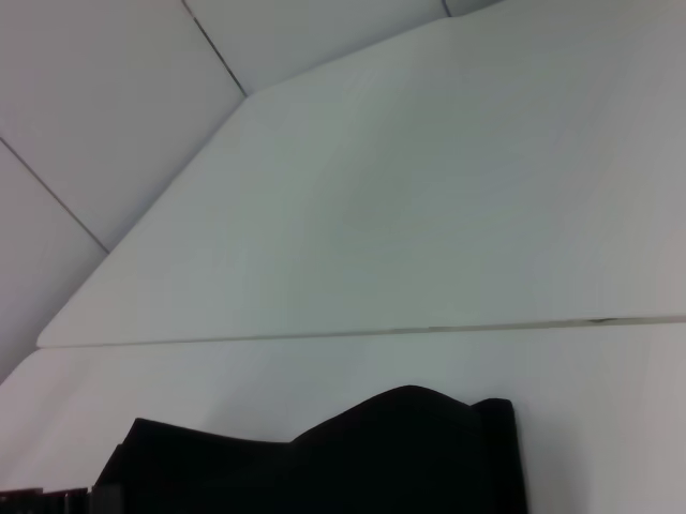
Input: The surface at 388,471 or the surface at 503,171, farther from camera?
Output: surface at 503,171
Input: For this image, determine the depth of the surface at 138,397. Use inches. No need to be exact. Leave out the unit.
Output: 23
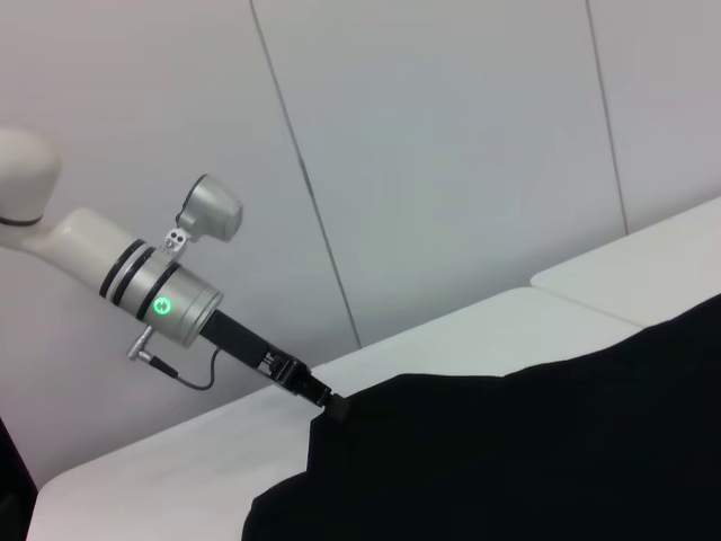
Input: The surface at 211,259 or the surface at 640,353, farther from camera?
Output: surface at 211,259
Input: For this image, determine the depth of the surface at 366,508. Use inches. No need to be exact. Leave out the unit.
Output: 19
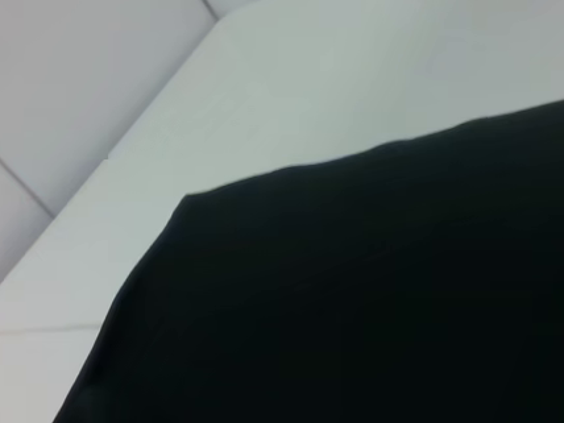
Input: The surface at 156,393 or the surface at 129,257, farther from camera?
Output: surface at 129,257
Input: For this image, determine the depth of the surface at 291,115. Use inches. No need to be exact. Leave out the unit.
Output: 29
